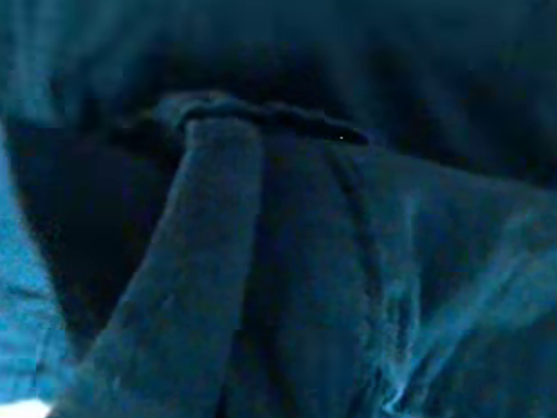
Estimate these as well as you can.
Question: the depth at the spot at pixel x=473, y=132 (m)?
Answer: Looks like 0.231 m.

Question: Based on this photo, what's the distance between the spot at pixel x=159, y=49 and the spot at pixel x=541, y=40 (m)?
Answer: About 0.149 m.

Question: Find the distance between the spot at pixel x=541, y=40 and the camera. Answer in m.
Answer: The depth is 0.224 m.

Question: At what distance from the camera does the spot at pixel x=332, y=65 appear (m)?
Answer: Estimated at 0.195 m.

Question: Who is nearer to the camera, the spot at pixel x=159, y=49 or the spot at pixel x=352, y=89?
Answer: The closer one is the spot at pixel x=159, y=49.

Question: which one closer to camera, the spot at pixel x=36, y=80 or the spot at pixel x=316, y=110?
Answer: Closer: the spot at pixel x=36, y=80

